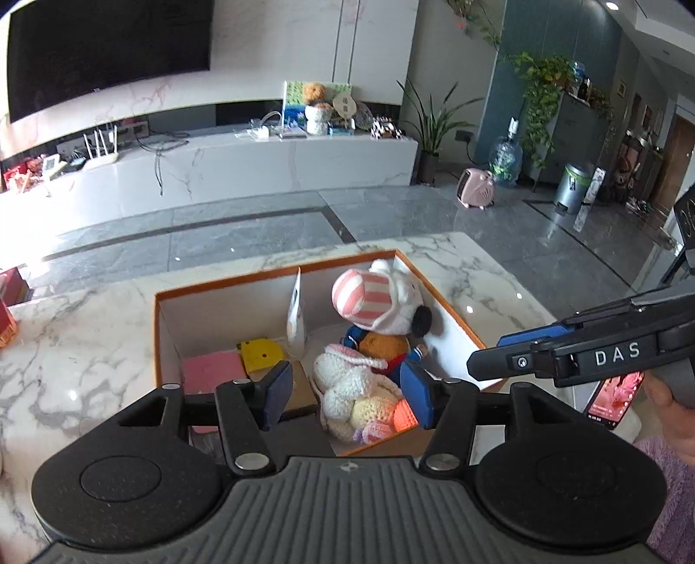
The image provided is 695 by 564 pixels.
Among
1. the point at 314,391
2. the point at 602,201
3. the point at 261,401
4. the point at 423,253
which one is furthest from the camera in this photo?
the point at 602,201

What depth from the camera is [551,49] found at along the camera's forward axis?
67.78 inches

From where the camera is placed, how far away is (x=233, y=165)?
145.9 centimetres

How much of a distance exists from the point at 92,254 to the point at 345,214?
1.236 meters

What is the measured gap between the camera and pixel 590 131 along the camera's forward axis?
2166 mm

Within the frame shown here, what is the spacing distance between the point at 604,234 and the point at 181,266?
298.9 centimetres

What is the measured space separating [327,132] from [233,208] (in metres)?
0.660

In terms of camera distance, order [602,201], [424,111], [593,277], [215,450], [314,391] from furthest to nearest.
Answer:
[602,201] > [424,111] > [593,277] > [314,391] > [215,450]

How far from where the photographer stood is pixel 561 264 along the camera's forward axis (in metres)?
1.516

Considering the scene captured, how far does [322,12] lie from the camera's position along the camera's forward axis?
1.263 m

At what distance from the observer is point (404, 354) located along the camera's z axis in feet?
1.163

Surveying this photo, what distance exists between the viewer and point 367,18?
53.45 inches

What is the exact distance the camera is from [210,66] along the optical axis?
1186mm

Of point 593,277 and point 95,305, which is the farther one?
point 593,277

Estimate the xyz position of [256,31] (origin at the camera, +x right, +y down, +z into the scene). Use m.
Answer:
(-0.475, -1.335, 1.218)

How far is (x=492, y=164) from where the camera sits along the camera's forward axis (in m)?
2.265

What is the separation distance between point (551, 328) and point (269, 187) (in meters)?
1.628

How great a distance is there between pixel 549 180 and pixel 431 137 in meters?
1.380

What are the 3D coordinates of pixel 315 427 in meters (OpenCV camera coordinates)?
(-0.032, 0.133, 0.296)

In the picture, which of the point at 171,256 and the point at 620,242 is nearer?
the point at 171,256

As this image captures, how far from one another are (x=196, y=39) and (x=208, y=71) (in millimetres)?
225

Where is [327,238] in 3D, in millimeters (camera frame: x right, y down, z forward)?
(-91, -224, 1380)

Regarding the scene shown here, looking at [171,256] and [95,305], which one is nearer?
[95,305]
